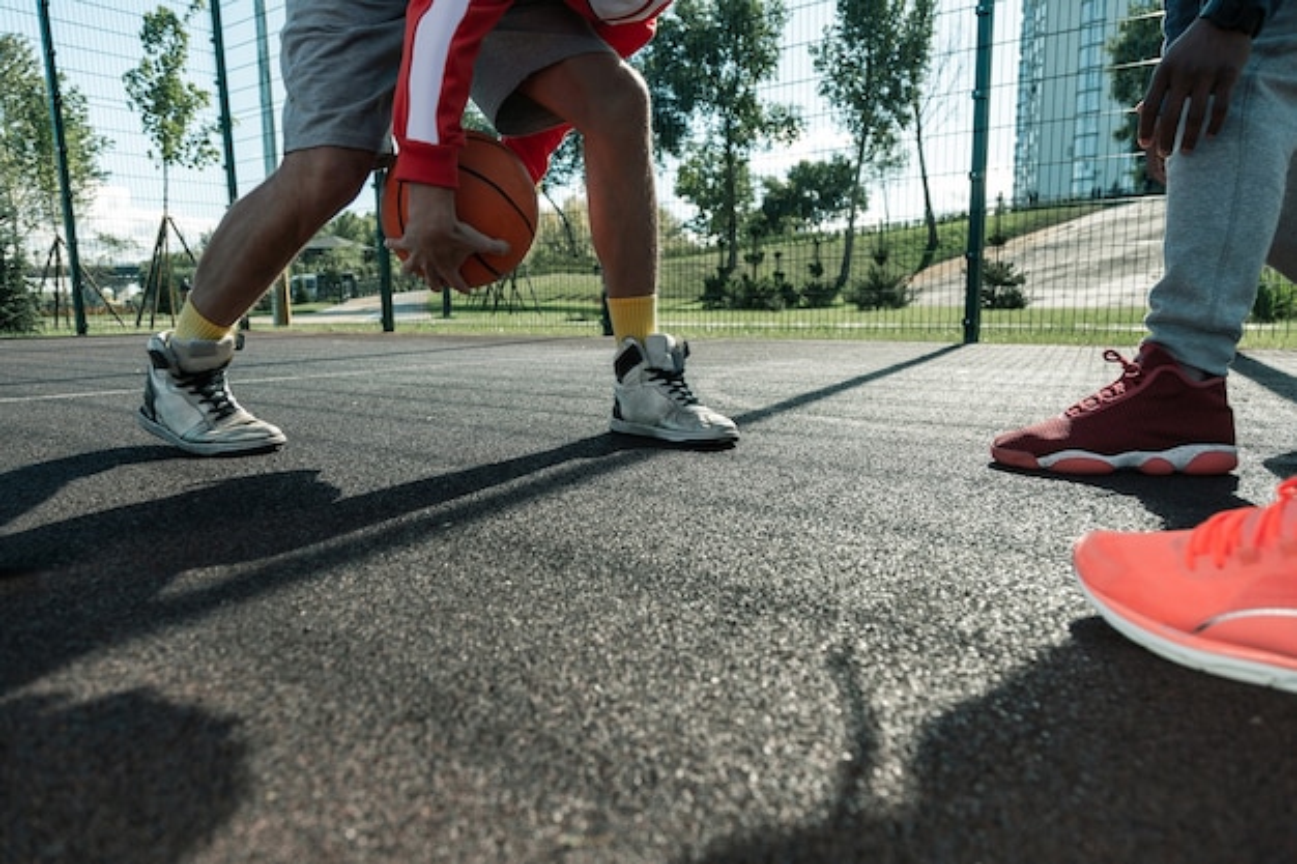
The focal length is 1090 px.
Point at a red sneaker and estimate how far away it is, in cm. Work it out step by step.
Position in the image: (1134, 425)
Edges: (991, 448), (1231, 411)
Size in pixels = sqrt((1231 - 991)^2 + (448 - 411)^2) = 243 px
Actual size: about 31.5 cm
Depth = focal length * actual size / size in pixels = 1090 * 31.5 / 243 = 141.3 cm
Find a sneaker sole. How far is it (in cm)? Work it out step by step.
Position in the image: (1128, 461)
Edges: (991, 456), (1237, 461)
Size in pixels = sqrt((1237 - 991)^2 + (461 - 456)^2) = 246 px
Actual size: about 31.6 cm
Depth = focal length * actual size / size in pixels = 1090 * 31.6 / 246 = 140.0 cm
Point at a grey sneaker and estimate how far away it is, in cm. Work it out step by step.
Position in the image: (199, 400)
Edges: (150, 338), (247, 452)
Size in pixels = sqrt((247 - 150)^2 + (452 - 338)^2) = 150 px
Actual size: about 22.8 cm
Depth = focal length * actual size / size in pixels = 1090 * 22.8 / 150 = 165.7 cm
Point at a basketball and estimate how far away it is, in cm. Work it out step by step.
Position in the image: (481, 206)
Edges: (384, 193), (537, 214)
Size in pixels = sqrt((537 - 384)^2 + (214 - 193)^2) = 154 px
Actual size: about 22.2 cm
Depth = focal length * actual size / size in pixels = 1090 * 22.2 / 154 = 157.1 cm
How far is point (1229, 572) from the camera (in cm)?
87.6
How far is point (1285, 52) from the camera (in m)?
1.331
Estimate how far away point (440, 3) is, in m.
1.378
